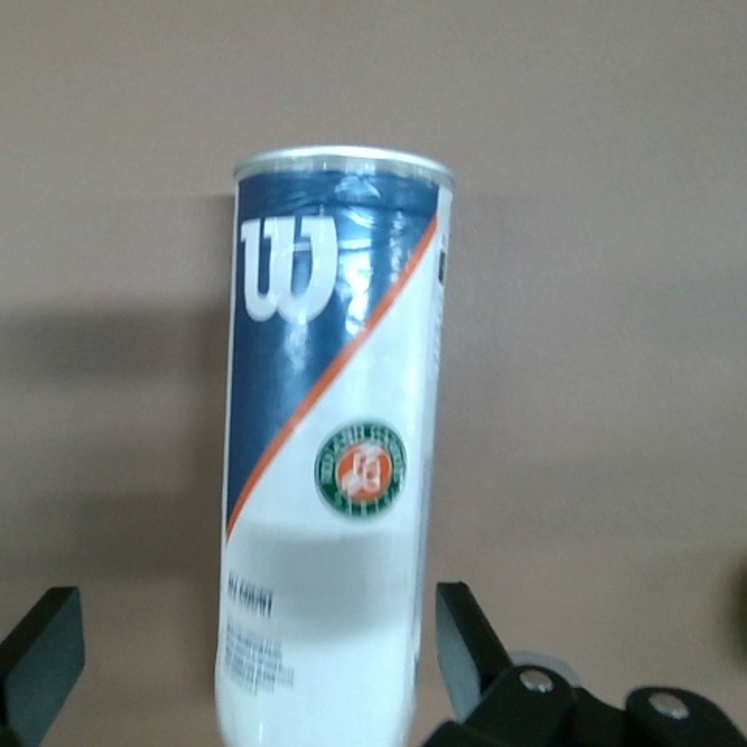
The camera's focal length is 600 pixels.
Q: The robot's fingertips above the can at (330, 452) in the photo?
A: no
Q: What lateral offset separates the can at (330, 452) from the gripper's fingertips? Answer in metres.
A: right by 0.020 metres
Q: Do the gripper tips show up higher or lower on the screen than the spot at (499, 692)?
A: higher
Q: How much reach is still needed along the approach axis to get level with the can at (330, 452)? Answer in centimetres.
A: 1.7 centimetres
